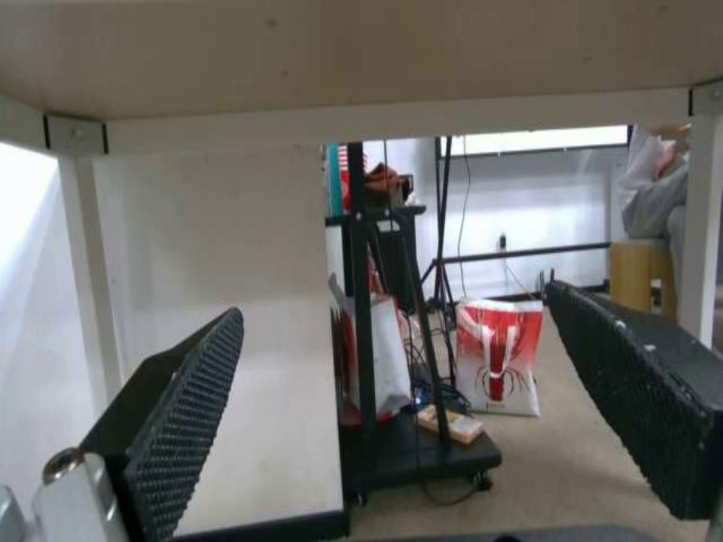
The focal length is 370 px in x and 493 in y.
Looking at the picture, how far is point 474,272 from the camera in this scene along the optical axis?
3052 millimetres

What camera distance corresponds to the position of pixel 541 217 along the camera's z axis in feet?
10.08

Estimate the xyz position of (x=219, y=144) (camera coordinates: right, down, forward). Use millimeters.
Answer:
(-256, -175, 642)

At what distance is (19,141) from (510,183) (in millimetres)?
3057

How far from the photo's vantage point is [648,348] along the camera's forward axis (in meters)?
0.08

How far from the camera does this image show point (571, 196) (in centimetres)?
308.2

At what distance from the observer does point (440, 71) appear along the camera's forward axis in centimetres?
53.4

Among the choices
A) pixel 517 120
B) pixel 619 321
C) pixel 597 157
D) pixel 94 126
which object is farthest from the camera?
pixel 597 157

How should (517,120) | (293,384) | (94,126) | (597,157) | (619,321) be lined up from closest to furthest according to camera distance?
(619,321) < (94,126) < (517,120) < (293,384) < (597,157)

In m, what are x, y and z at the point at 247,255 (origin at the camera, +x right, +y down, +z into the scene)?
(-0.248, -0.035, 0.776)

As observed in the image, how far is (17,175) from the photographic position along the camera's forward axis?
0.71 meters

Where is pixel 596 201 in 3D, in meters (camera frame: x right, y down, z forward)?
(1.973, -0.487, 3.107)

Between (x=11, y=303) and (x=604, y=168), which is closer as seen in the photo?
(x=11, y=303)

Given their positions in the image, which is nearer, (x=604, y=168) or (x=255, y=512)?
(x=255, y=512)

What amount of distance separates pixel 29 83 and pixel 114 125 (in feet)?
0.55

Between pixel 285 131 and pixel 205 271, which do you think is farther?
pixel 205 271

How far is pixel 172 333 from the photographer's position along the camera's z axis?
2.534 feet

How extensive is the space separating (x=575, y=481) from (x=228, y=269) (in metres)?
0.97

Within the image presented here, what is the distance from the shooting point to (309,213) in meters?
0.79

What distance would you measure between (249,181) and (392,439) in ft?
2.17

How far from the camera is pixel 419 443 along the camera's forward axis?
3.386ft

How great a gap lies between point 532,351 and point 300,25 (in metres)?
1.17

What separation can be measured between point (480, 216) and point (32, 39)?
2964 mm
